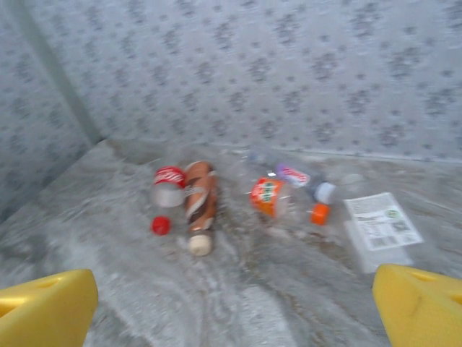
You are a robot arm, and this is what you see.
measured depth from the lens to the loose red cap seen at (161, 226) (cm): 43.9
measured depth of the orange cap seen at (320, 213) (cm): 39.3
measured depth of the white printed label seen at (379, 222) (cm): 34.9
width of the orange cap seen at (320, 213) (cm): 2.5
